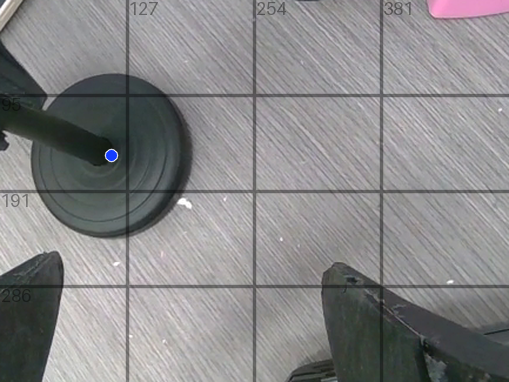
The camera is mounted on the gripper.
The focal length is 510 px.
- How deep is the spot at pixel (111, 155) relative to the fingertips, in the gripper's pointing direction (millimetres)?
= 163
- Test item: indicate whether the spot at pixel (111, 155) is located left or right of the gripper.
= left
